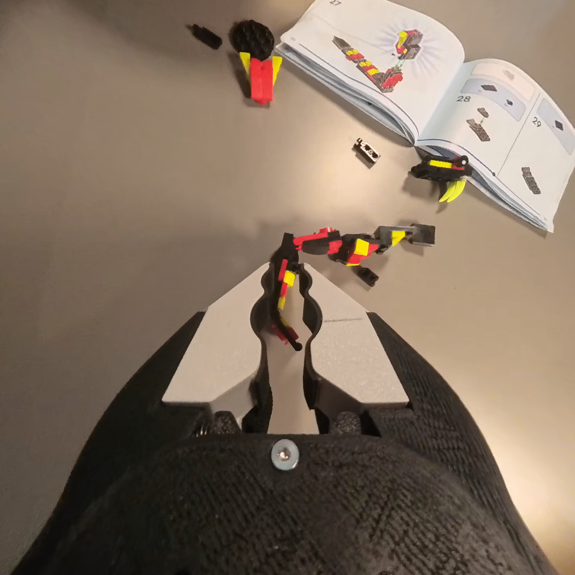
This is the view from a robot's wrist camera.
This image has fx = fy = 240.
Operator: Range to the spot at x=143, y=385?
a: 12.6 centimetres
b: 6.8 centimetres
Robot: b
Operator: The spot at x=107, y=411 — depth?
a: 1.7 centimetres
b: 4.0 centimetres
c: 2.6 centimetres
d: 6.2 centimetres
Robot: d
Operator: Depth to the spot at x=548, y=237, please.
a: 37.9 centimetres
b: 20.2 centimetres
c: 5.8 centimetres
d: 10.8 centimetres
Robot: b
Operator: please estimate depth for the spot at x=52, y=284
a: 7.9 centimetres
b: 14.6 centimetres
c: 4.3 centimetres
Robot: b
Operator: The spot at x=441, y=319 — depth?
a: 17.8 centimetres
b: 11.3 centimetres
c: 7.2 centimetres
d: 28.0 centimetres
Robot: a
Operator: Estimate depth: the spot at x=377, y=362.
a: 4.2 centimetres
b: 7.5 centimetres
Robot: b
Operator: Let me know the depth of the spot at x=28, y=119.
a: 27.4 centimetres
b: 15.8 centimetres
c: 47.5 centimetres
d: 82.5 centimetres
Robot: b
